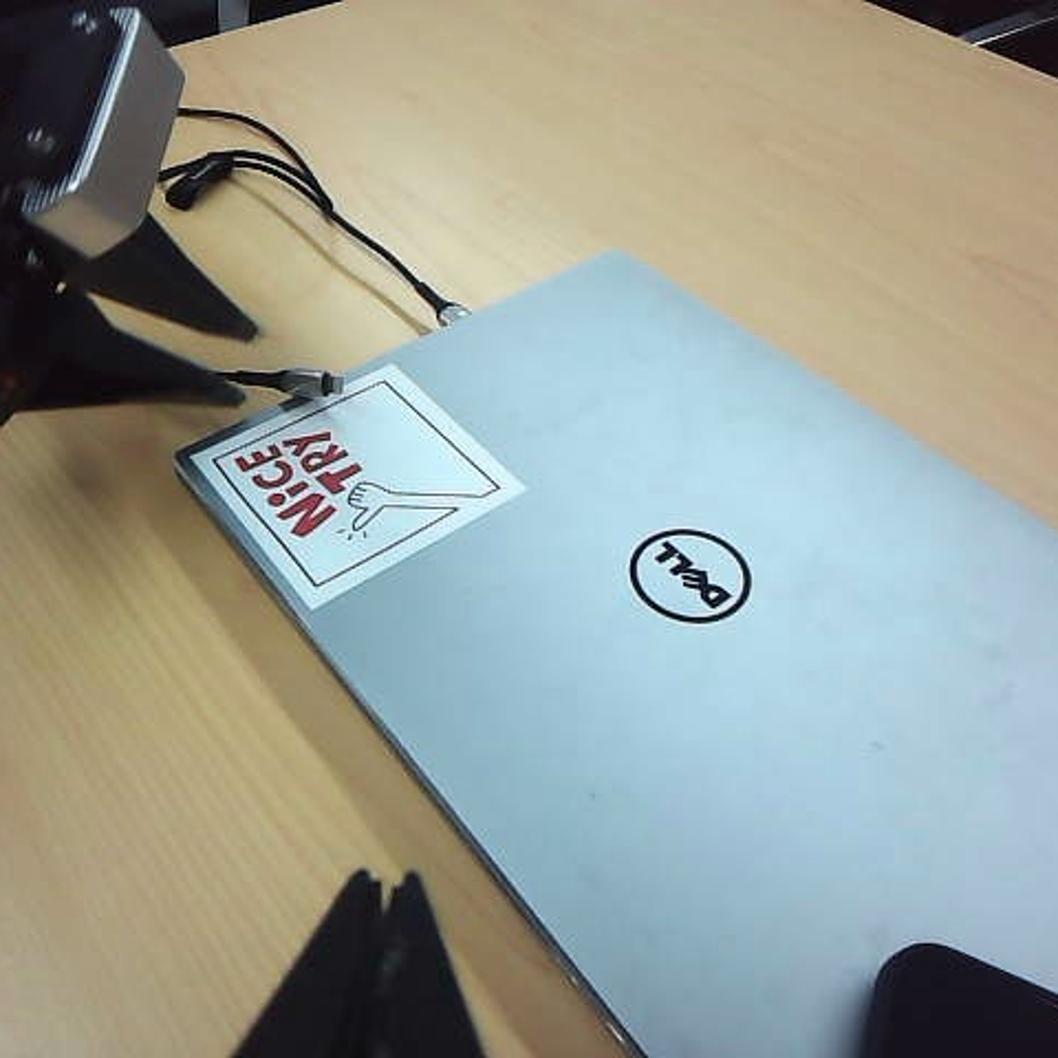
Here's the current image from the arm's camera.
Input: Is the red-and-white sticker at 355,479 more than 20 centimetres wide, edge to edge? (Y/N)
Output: N
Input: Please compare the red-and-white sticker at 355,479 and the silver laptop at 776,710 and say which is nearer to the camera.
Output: silver laptop
